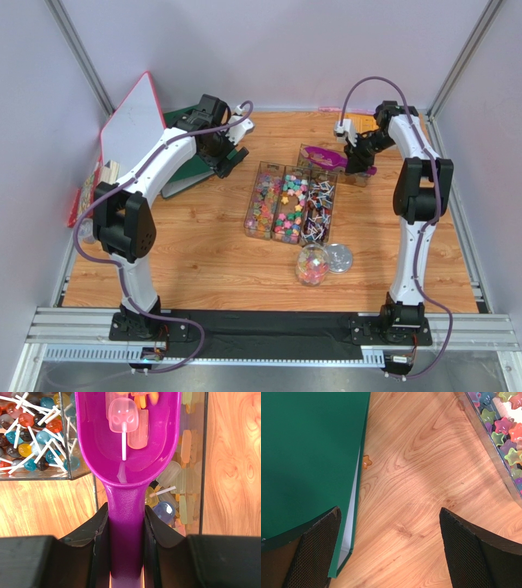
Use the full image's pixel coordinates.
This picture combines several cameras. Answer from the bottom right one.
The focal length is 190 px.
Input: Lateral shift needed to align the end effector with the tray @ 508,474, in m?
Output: right 0.146
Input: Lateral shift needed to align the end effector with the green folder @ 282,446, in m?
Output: left 0.146
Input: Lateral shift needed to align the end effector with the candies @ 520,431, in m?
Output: right 0.156
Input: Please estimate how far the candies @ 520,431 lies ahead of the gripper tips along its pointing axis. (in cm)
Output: 11.3
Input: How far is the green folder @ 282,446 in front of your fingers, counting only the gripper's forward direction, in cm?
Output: 11.9
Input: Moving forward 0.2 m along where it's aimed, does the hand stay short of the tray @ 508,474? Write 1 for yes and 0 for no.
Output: 0
